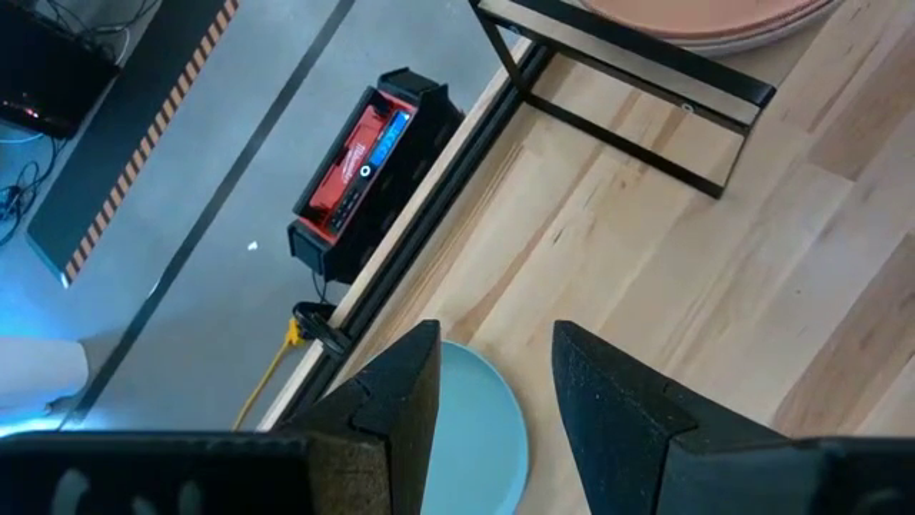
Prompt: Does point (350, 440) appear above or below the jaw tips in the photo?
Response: below

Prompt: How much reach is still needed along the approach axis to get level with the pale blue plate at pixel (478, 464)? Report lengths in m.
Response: 0.226

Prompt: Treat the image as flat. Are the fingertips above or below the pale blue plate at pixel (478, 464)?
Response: above

